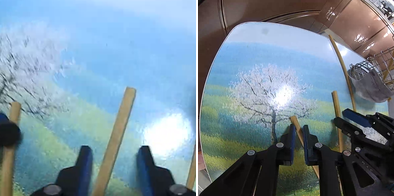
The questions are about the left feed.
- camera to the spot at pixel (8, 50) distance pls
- 178 millimeters
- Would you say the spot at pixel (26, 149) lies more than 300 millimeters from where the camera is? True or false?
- false
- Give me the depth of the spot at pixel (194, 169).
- 113 millimeters
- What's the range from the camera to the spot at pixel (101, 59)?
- 155 millimeters
